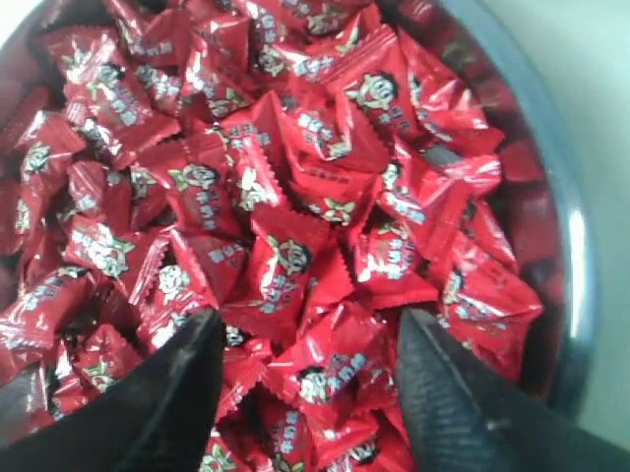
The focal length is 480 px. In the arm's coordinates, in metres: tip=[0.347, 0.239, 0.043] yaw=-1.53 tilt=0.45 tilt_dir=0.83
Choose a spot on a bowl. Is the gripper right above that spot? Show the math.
Bowl: at (538, 206)
Where the gripper would land: (347, 311)
Offset right in the image ≈ 0.054 m
Offset up in the image ≈ 0.035 m
Image right, in the arm's axes = (cos(yaw), sin(yaw)) = (cos(-1.53), sin(-1.53)) = (0.041, -0.999)
Image up, in the arm's axes = (-sin(yaw), cos(yaw)) = (0.999, 0.041)
Move = offset right · image right + offset up · image up = 0.054 · (0.041, -0.999) + 0.035 · (0.999, 0.041) = (0.037, -0.053) m
Target = tip + move = (0.347, 0.239) + (0.037, -0.053) = (0.384, 0.186) m
Length of the move = √(0.037² + (-0.053)²) = 0.065 m
Lined up (within 0.02 m)? 0.065 ≥ 0.02, so no
